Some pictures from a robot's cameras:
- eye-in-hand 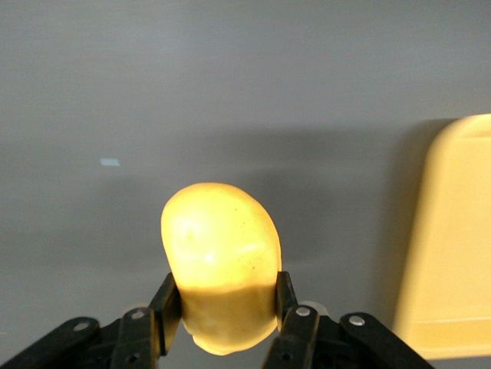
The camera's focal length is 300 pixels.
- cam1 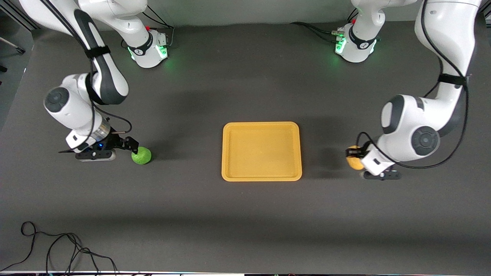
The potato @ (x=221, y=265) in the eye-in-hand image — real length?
3.2 inches

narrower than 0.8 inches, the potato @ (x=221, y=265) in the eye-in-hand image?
no

